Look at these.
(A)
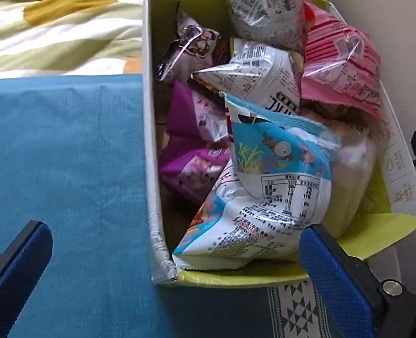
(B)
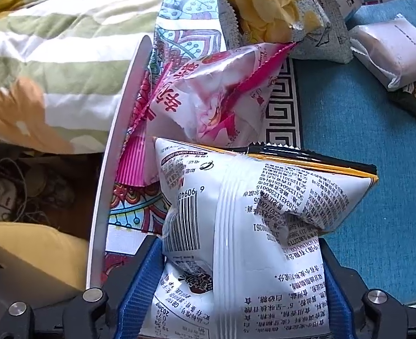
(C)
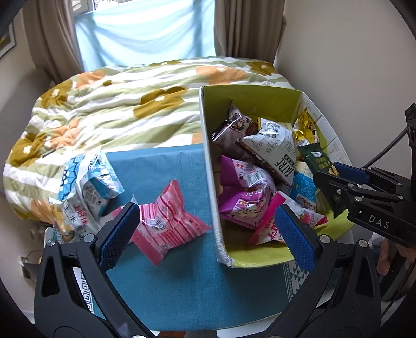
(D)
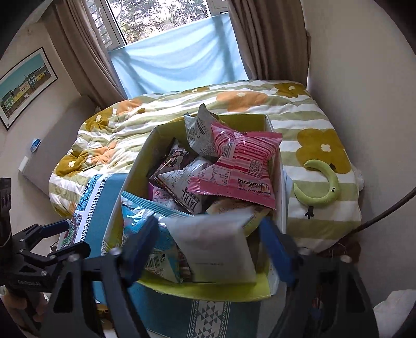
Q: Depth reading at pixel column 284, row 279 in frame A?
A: approximately 17.6 centimetres
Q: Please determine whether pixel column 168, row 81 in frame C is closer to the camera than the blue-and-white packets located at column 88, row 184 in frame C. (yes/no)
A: no
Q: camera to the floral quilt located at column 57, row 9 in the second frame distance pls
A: approximately 53.2 centimetres
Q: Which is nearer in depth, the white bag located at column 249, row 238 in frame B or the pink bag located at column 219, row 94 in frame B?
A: the white bag
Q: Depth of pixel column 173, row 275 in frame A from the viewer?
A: approximately 15.5 centimetres
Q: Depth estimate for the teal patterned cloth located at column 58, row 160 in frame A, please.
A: approximately 29.6 centimetres
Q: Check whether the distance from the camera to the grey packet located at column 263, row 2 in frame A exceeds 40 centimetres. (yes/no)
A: no
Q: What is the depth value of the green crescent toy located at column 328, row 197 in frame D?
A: approximately 40.9 centimetres
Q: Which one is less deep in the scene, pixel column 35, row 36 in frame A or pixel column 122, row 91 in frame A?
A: pixel column 122, row 91 in frame A
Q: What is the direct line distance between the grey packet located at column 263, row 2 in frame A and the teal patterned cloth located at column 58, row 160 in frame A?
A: approximately 27.9 centimetres
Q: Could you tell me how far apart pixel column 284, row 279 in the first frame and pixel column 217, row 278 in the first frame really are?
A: approximately 4.3 centimetres
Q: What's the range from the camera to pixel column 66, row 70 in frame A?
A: approximately 54.3 centimetres
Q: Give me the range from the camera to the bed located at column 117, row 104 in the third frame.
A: approximately 74.5 centimetres
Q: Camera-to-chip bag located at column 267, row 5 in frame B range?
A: approximately 15.6 centimetres
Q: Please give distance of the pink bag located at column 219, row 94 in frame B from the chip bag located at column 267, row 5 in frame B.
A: approximately 7.2 centimetres
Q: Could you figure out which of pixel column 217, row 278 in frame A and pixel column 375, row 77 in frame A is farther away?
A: pixel column 375, row 77 in frame A
